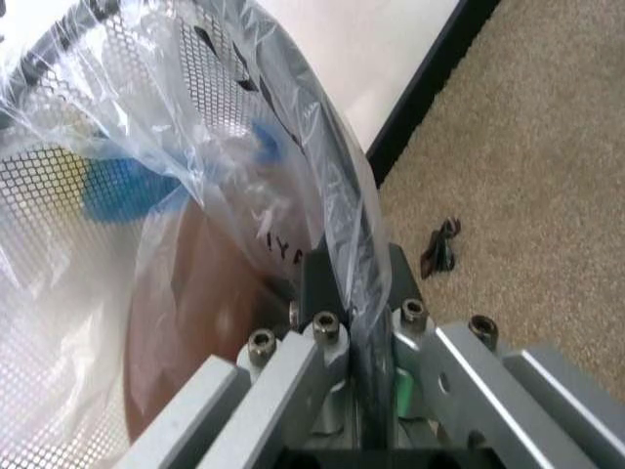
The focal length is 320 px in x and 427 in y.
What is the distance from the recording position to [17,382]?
0.550 feet

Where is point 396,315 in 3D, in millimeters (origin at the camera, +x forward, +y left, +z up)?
(91, -25, -17)

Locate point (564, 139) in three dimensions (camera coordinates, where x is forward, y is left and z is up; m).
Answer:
(0.322, -0.263, 0.074)

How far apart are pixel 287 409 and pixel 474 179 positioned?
0.388m

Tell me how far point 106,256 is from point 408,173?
386 millimetres

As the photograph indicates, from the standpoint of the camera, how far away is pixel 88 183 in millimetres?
169

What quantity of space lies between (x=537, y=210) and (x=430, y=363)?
0.323 metres

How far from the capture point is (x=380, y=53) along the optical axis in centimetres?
40.1

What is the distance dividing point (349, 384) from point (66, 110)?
15.4 centimetres

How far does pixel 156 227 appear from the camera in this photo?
18.7 centimetres

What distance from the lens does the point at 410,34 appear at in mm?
402

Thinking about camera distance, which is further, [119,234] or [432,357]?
[119,234]

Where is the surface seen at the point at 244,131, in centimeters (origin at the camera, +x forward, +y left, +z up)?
(15.9, 3.2, 3.9)

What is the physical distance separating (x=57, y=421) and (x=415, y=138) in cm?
45.2

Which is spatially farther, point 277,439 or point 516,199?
point 516,199

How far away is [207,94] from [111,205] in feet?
0.258

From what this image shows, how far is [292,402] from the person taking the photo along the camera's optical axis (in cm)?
6.7

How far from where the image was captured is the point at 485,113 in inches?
15.45

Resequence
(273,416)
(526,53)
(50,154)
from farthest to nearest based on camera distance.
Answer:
(526,53) > (50,154) > (273,416)

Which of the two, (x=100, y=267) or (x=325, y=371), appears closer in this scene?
(x=325, y=371)

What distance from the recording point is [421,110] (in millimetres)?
452

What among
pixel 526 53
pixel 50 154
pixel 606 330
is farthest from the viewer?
pixel 526 53

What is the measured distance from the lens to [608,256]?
0.903 ft
